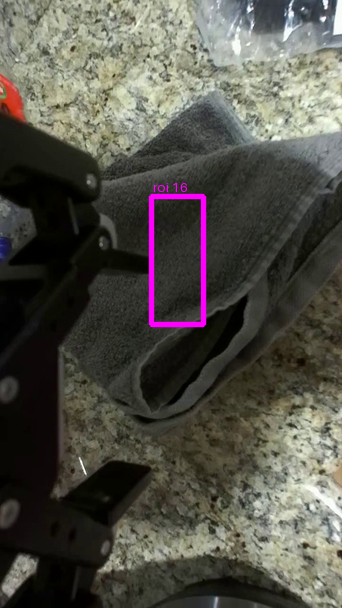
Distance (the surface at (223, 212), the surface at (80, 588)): 21.0 centimetres
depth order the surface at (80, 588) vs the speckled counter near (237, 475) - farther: the speckled counter near (237, 475)
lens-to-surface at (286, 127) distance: 28.0 centimetres
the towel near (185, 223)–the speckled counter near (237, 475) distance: 20.4 centimetres
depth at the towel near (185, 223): 25.2 centimetres
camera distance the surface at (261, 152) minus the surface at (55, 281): 13.6 centimetres
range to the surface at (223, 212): 23.8 centimetres
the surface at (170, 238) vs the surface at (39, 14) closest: the surface at (170, 238)
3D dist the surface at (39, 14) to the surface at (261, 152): 30.3 centimetres
